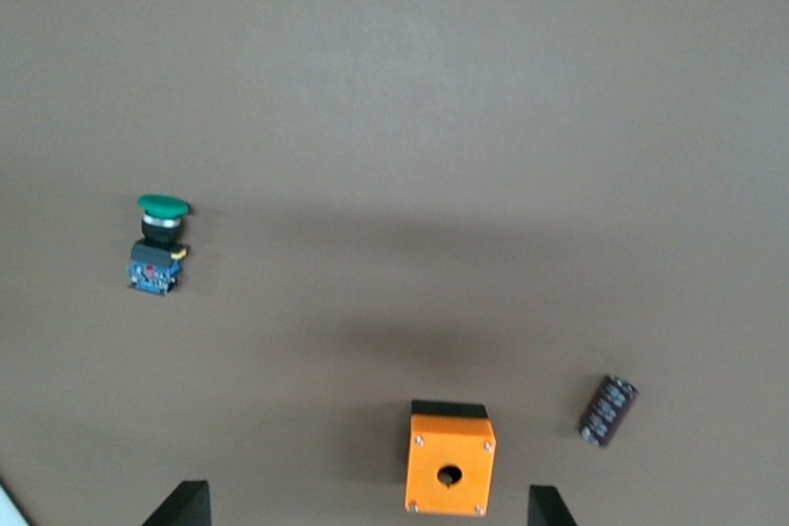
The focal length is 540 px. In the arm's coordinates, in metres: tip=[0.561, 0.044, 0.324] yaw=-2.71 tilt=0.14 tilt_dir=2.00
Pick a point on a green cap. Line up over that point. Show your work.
Green cap: pixel (159, 206)
Where the gripper would land: (393, 275)
Offset right in the picture ~ -0.188 m
Offset up in the picture ~ 0.065 m
Picture right, in the arm's axes = (cos(yaw), sin(yaw)) = (cos(-2.71), sin(-2.71)) = (-0.908, -0.418)
Picture up, in the arm's axes = (-sin(yaw), cos(yaw)) = (0.418, -0.908)
Move = offset right * picture right + offset up * picture up = -0.188 * (-0.908, -0.418) + 0.065 * (0.418, -0.908) = (0.198, 0.020) m
Target = tip + move = (0.561, 0.044) + (0.198, 0.020) = (0.759, 0.064) m
Length of the move = sqrt(0.198**2 + 0.020**2) = 0.199 m
Lined up before moving (within 0.02 m)? 0.199 >= 0.02, so no
